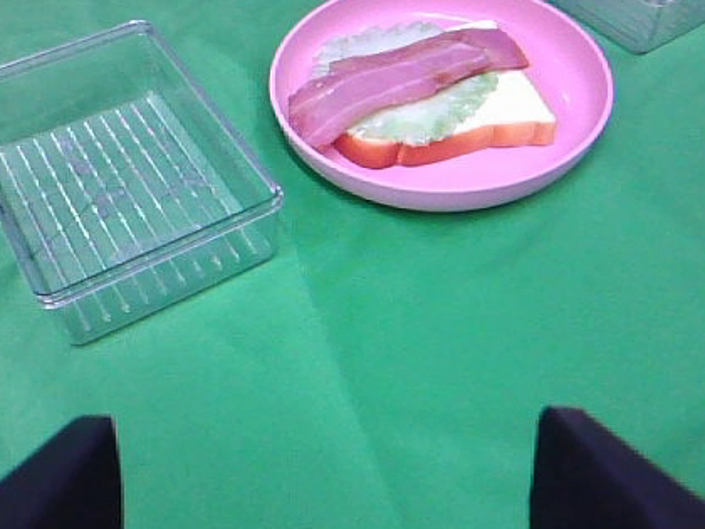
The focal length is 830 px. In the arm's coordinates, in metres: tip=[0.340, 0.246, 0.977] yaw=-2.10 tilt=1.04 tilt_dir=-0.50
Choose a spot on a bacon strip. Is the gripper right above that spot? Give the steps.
Bacon strip: at (361, 86)
Going straight down, the gripper lands: below the picture
Gap right in the picture: about 0.021 m
Gap up in the picture: about 0.348 m
Picture right, in the arm's axes = (cos(yaw), sin(yaw)) = (cos(-2.10), sin(-2.10)) = (-0.505, -0.863)
Picture up, in the arm's axes = (-sin(yaw), cos(yaw)) = (0.863, -0.505)
Move = gap right * picture right + gap up * picture up = 0.021 * (-0.505, -0.863) + 0.348 * (0.863, -0.505) = (0.290, -0.194) m
New position = tip + move = (0.340, 0.246) + (0.290, -0.194) = (0.630, 0.052) m
Distance to move = sqrt(0.290^2 + (-0.194)^2) = 0.349 m
Lined up (within 0.02 m)? 0.349 >= 0.02, so no
